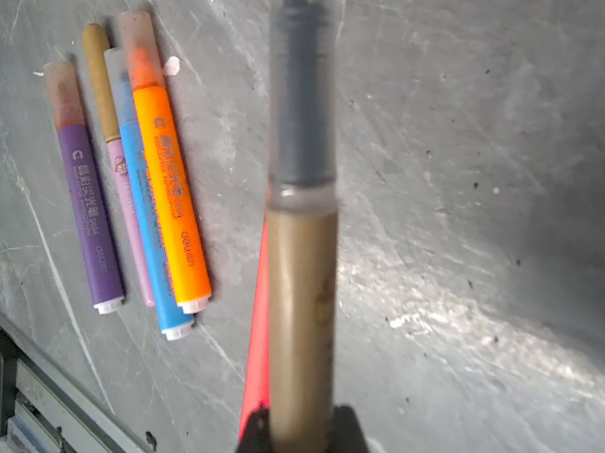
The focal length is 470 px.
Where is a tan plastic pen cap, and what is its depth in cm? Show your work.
Pixel: (59, 72)
Edges: (57, 62), (70, 126)
Size in pixels = √((70 − 57)² + (126 − 62)²) = 65 px
Physical size ≈ 3.6 cm
Distance from the camera = focal length × physical size / size in pixels = 470 × 3.6 / 65 = 26.0 cm
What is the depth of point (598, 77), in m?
0.124
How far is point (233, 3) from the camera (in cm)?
19.8
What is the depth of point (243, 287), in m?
0.206
